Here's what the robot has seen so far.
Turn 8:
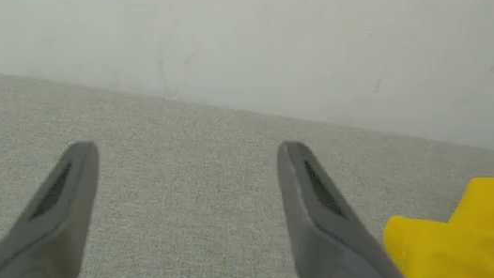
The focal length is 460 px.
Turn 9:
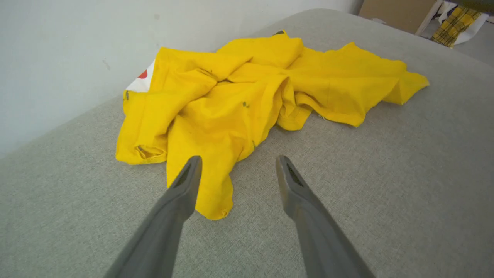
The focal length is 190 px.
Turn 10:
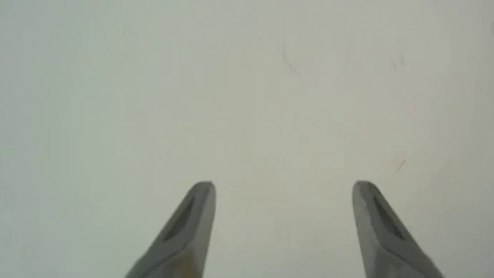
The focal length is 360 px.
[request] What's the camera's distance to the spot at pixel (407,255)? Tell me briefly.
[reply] Close to 7 cm.
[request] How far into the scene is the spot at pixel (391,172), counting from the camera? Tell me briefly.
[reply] Approximately 33 cm.
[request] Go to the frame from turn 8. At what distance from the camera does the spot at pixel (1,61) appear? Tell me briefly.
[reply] About 54 cm from the camera.
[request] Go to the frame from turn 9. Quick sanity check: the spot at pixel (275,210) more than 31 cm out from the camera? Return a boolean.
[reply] False
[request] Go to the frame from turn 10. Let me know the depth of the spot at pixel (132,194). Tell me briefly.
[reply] Approximately 32 cm.
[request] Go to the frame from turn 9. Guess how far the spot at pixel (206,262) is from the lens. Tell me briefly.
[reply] 13 cm, roughly.
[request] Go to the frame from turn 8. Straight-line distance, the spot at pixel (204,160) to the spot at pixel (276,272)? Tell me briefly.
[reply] Estimated: 11 cm.
